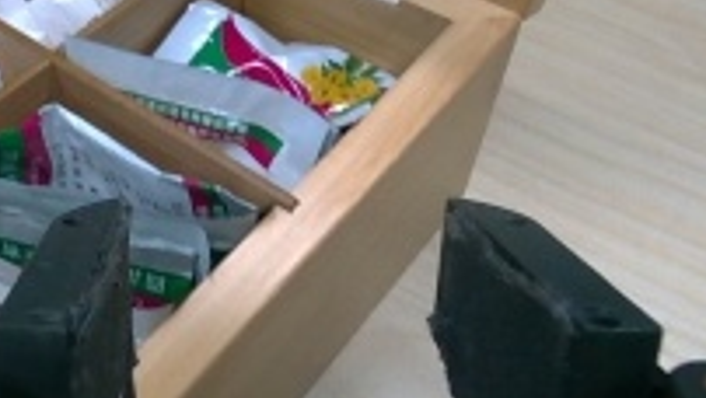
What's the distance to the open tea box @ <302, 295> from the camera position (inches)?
about 6.2 inches
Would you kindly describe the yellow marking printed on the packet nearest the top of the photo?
Yellow flowers with green leaves
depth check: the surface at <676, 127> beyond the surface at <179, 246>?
yes
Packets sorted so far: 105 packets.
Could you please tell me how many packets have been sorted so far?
So far, 105 packets have been sorted.
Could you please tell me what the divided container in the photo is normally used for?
It is normally used for storing small items sorted into separate compartments.
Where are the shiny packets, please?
Inside the wooden box's compartments
